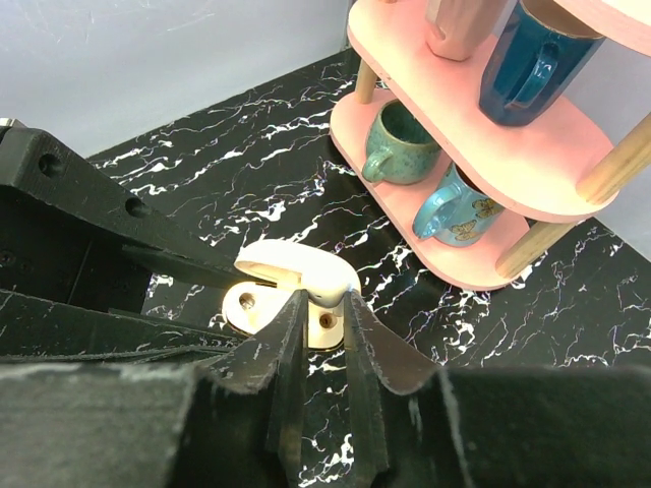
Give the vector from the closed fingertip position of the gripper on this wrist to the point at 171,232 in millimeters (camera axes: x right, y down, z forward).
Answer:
(-63, -26, 13)

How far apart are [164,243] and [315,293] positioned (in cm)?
6.4

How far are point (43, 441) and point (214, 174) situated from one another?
1.948 ft

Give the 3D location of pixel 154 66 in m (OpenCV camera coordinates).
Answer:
(-0.264, -0.273, 0.593)

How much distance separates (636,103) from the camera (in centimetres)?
51.4

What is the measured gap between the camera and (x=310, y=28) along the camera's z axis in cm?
73.4

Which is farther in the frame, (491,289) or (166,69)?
(166,69)

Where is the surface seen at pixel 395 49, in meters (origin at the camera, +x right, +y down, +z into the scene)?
(0.078, -0.237, 0.472)

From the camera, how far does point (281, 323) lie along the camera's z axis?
10.9 cm

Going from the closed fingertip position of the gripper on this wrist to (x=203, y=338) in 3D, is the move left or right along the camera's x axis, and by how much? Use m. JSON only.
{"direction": "left", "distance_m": 0.049}

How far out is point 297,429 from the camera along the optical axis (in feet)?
0.344

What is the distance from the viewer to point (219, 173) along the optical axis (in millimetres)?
594

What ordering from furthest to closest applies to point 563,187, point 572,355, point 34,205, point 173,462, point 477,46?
point 572,355 → point 477,46 → point 563,187 → point 34,205 → point 173,462

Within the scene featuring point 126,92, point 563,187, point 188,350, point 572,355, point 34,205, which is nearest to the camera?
point 34,205

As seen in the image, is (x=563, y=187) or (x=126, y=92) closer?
(x=563, y=187)

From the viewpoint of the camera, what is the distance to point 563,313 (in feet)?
1.771

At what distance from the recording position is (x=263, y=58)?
0.704 m

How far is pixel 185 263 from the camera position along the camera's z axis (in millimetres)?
166

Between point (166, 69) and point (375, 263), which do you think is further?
point (166, 69)

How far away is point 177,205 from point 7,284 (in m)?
0.441

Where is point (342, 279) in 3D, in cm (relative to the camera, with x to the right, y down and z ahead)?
(0.5, 1.2, 15.9)

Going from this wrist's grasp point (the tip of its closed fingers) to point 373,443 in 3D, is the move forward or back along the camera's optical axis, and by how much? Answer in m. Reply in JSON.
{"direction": "back", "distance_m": 0.093}

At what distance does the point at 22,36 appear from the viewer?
465 mm

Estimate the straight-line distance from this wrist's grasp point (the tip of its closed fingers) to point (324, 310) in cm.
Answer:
1.9

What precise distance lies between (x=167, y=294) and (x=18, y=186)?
39.3cm

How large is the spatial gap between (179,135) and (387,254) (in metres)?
0.371

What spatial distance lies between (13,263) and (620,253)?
725mm
